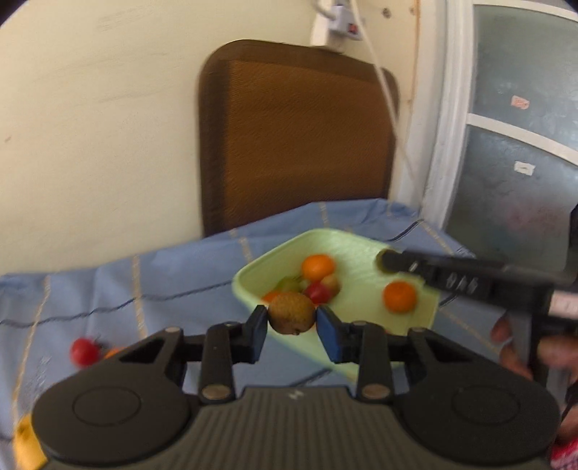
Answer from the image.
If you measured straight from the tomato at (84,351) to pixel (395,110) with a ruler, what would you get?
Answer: 614 millimeters
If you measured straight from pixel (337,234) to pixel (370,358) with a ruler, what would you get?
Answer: 271 millimeters
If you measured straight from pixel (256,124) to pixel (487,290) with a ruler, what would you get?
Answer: 337 millimeters
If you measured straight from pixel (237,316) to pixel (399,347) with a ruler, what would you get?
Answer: 208 millimeters
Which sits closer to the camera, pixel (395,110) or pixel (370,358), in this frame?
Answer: pixel (370,358)
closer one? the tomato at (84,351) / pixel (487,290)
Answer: pixel (487,290)
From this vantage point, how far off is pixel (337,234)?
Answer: 341 millimeters
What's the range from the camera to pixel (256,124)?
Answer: 342 millimeters
